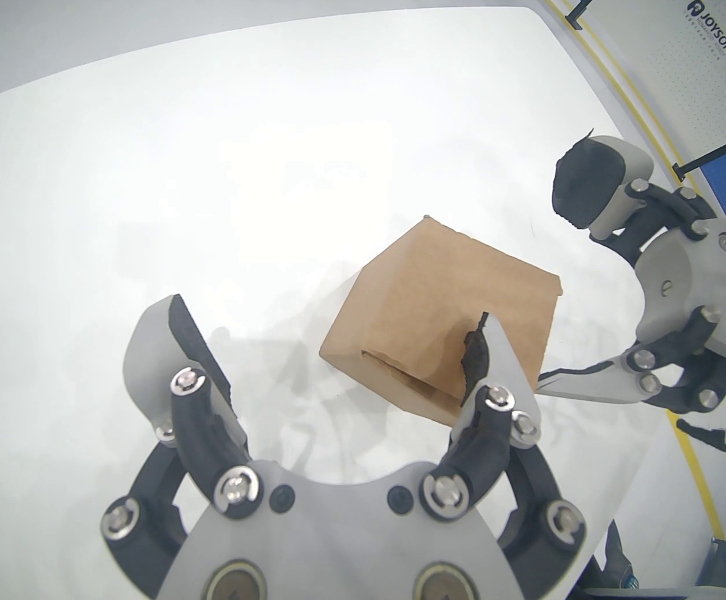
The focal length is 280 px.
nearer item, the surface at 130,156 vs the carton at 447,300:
The carton at 447,300
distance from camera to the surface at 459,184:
27.9 centimetres
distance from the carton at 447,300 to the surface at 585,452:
27.9 centimetres
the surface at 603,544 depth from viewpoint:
56.5 centimetres
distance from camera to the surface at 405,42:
29.4 centimetres
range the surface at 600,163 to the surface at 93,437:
31.7 centimetres
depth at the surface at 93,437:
13.3 centimetres
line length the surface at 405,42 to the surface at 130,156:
30.2 centimetres
